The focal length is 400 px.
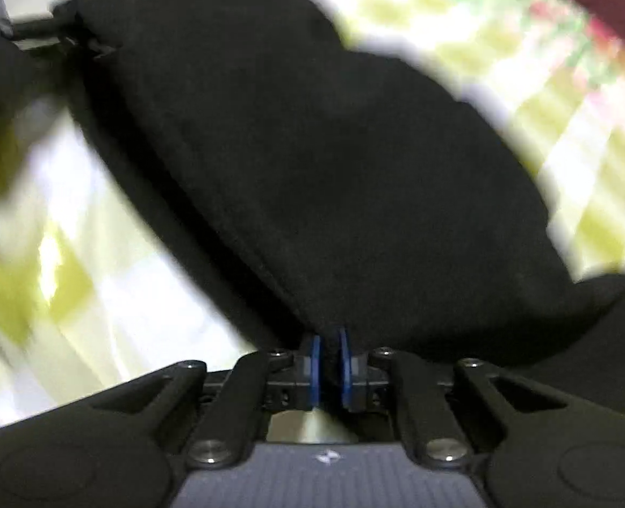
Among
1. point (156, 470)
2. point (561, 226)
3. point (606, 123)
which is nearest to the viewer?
point (156, 470)

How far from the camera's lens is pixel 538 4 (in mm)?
675

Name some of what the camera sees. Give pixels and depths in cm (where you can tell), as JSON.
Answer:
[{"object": "black pants", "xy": [311, 157]}, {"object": "checked bed", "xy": [618, 168], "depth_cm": 35.9}]

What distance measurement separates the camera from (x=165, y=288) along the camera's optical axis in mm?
187

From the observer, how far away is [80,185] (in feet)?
0.669

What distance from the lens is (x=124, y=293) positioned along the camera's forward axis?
0.589 feet

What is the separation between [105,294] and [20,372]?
0.059 m

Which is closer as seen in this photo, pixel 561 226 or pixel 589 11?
pixel 561 226

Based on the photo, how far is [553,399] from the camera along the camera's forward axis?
0.225 ft

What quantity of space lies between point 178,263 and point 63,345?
71 mm

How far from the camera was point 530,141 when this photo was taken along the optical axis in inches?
12.91

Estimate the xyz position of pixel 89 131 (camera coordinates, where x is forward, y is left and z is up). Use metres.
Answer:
(0.223, 0.145, 0.078)

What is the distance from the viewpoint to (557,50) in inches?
19.71

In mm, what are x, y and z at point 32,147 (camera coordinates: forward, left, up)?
(210, 184, 68)

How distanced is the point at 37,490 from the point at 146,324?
0.138m

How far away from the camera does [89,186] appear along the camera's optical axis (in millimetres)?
205

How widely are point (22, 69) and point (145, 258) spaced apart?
140 mm

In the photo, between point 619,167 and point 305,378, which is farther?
point 619,167
